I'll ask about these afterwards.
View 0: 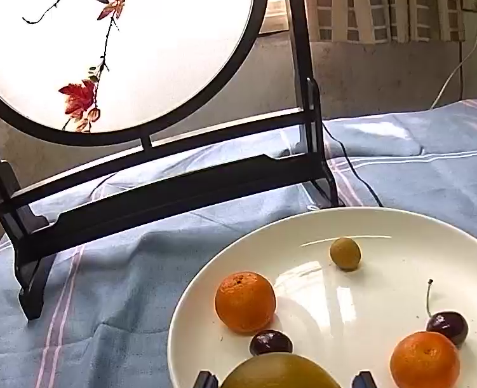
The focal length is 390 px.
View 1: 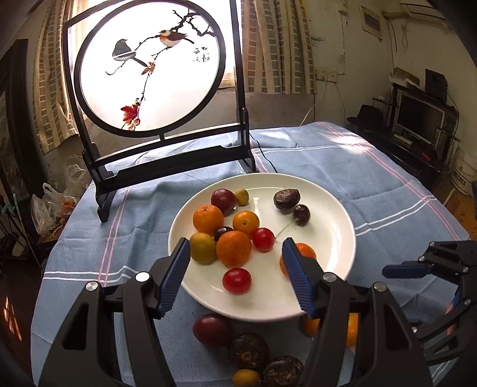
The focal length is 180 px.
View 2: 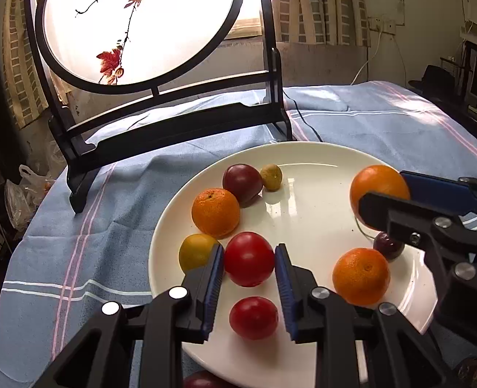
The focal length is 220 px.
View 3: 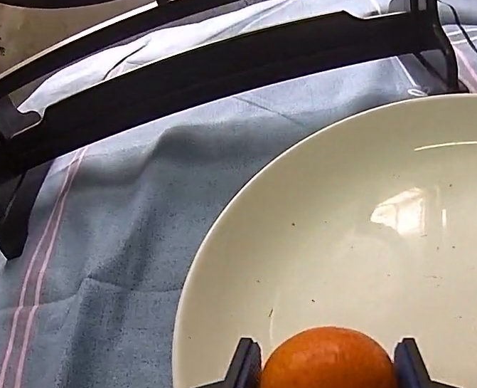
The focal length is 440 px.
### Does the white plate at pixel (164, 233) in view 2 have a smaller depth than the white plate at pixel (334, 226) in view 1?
Yes.

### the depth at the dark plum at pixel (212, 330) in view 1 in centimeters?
About 13.7cm.

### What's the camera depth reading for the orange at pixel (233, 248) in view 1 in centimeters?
About 20.3cm.

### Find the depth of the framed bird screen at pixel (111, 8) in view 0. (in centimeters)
About 32.7cm.

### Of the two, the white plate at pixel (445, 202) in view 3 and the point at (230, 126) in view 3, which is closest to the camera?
The white plate at pixel (445, 202) in view 3.

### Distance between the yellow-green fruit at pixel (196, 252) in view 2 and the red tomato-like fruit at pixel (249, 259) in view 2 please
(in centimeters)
About 6.3cm.

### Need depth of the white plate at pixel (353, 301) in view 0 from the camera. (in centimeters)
About 28.4cm.

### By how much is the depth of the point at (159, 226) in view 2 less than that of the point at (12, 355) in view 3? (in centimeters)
3.2cm.

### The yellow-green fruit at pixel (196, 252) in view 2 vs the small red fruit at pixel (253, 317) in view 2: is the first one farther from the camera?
Yes.

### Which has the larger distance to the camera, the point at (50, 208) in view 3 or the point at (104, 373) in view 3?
The point at (50, 208) in view 3.

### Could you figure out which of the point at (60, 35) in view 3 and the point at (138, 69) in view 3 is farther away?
The point at (60, 35) in view 3.

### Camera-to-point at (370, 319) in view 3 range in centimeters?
About 17.2cm.

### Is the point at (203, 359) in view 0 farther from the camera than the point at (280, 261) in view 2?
Yes.

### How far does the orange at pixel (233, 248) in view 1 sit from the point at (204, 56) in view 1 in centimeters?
About 33.7cm.

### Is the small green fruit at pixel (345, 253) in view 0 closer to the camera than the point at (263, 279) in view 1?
No.

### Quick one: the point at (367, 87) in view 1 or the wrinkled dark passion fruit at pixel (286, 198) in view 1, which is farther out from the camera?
The point at (367, 87) in view 1.

